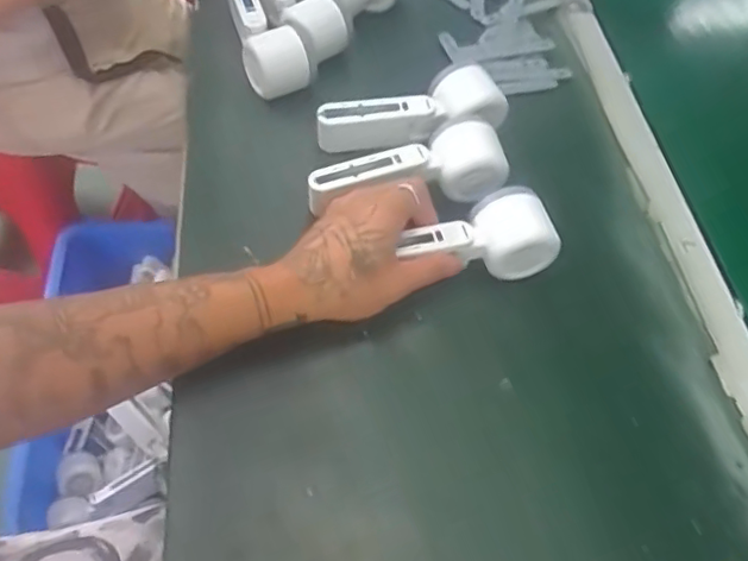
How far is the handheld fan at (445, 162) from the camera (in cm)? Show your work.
Endpoints: (313, 214), (503, 149)
Real size ≈ 16.8 cm
Apparent size = √((503 − 313)² + (214 − 149)²) = 201 px
Focal length ≈ 660 px
Depth = focal length × real size ÷ apparent size = 660 × 16.8 ÷ 201 = 55.2 cm
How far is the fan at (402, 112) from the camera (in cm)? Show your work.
Endpoints: (315, 130), (504, 93)
Real size ≈ 17.0 cm
Apparent size = √((504 − 315)² + (130 − 93)²) = 193 px
Depth = focal length × real size ÷ apparent size = 660 × 17.0 ÷ 193 = 58.1 cm
